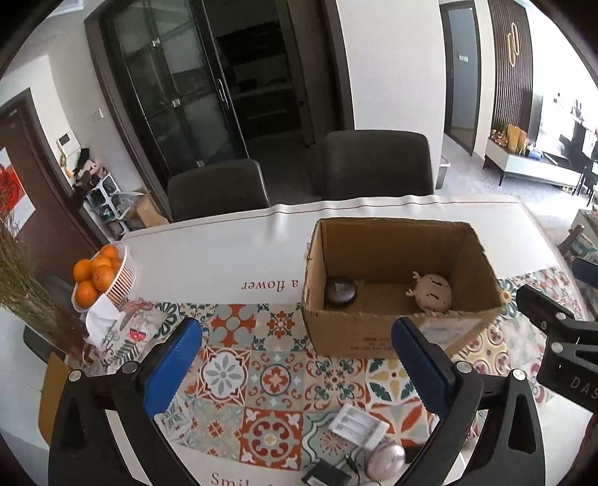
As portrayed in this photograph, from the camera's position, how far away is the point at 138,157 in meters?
1.335

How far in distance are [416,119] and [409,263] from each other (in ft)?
4.072

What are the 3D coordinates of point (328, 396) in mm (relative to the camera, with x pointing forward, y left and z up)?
(296, -48, -213)

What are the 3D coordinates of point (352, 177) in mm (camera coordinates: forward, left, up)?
(713, -184, 252)

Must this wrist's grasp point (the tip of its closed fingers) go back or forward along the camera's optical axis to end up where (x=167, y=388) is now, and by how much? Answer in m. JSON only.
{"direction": "back", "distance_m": 0.062}

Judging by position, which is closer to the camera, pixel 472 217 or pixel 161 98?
pixel 472 217

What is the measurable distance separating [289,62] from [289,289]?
1.449m

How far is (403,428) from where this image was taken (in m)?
0.235

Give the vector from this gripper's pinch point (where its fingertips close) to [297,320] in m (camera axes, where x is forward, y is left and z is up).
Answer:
(0.263, -0.002, -0.083)

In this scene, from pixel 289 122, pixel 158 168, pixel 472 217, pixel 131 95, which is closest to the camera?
pixel 472 217

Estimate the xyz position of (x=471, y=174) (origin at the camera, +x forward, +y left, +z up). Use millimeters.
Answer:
(1849, -1895, 867)

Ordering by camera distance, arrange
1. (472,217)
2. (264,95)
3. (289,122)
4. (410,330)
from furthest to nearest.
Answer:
(289,122), (264,95), (472,217), (410,330)

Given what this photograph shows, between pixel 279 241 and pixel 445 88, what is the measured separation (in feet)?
4.522

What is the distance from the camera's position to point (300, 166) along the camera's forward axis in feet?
7.498

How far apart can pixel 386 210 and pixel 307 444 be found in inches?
20.82

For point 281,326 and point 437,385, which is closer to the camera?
point 437,385

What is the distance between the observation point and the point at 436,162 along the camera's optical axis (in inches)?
50.47

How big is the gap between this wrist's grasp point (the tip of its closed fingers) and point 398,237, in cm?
24.7

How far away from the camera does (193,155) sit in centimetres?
149.0

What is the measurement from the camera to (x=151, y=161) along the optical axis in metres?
1.450

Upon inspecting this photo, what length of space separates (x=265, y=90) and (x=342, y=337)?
3296 mm

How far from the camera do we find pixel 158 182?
1587 millimetres

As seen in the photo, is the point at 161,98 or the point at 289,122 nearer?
the point at 161,98

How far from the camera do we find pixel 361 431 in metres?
0.242

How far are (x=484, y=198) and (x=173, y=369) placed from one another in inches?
31.04

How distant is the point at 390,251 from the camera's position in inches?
13.30

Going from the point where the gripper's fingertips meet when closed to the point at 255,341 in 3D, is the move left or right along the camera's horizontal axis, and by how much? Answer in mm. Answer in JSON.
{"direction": "left", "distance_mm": 71}
